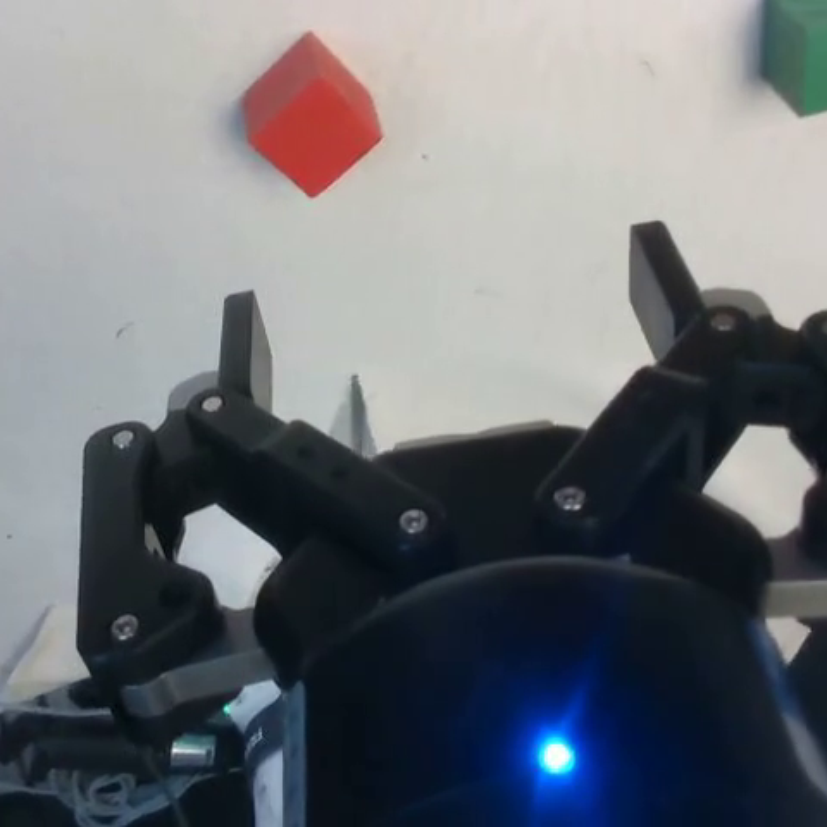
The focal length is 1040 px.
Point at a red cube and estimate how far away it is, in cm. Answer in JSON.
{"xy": [310, 112], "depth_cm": 51.2}
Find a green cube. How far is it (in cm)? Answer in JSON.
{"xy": [814, 52], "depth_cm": 51.6}
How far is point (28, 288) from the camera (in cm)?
62.7
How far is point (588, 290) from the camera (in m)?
0.668
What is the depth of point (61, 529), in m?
0.778
